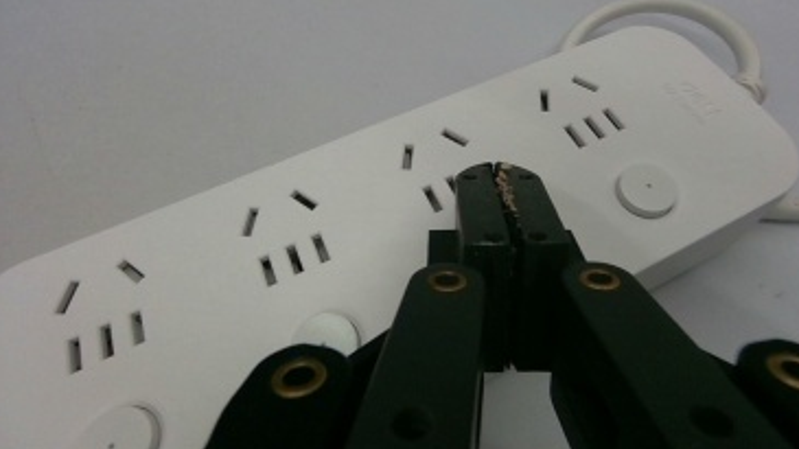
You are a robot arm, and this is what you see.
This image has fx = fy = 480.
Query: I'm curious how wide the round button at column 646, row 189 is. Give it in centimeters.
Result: 1.4 centimeters
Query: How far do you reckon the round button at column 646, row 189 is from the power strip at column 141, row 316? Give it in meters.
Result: 0.120 meters
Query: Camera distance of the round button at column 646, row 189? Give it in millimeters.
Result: 116 millimeters
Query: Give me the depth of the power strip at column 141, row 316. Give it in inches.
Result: 4.1 inches
